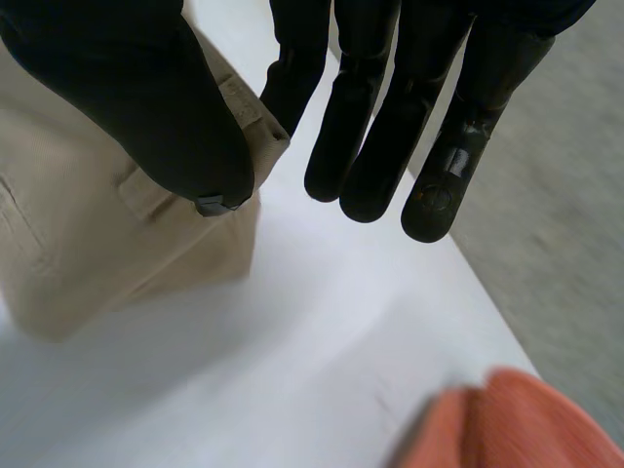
Between the orange cloth located at 507,429 and the point at 527,290, the lens is nearest to the orange cloth located at 507,429.
The camera depth at the point at 262,412 is 24 cm.
Depth-wise, of the point at 166,430 and the point at 517,280, the nearer is the point at 166,430.
